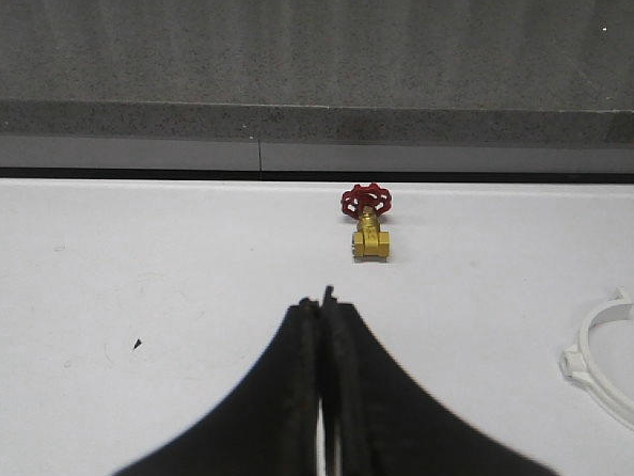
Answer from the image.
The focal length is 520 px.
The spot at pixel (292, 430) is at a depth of 67 millimeters.
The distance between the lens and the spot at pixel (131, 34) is 647 millimeters.
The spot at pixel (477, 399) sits 394 millimeters from the camera.
